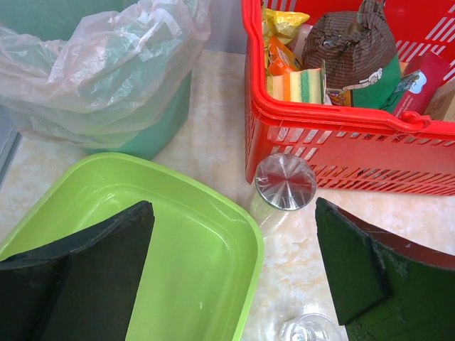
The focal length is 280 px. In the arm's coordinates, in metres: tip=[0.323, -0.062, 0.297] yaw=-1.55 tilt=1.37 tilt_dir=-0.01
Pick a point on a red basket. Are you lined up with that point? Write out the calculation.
Red basket: at (362, 149)
Spot straight below the gripper: (206, 277)
Gap right in the image ≈ 0.167 m
Gap up in the image ≈ 0.121 m
Image right, in the arm's axes = (cos(yaw), sin(yaw)) = (cos(-1.55), sin(-1.55)) = (0.021, -1.000)
Image up, in the arm's axes = (-sin(yaw), cos(yaw)) = (1.000, 0.021)
Move = gap right * image right + gap up * image up = 0.167 * (0.021, -1.000) + 0.121 * (1.000, 0.021) = (0.125, -0.164) m
New position = tip + move = (0.323, -0.062) + (0.125, -0.164) = (0.448, -0.226) m
Length of the move = sqrt(0.125^2 + (-0.164)^2) = 0.206 m
Lined up (within 0.02 m)? 0.206 >= 0.02, so no
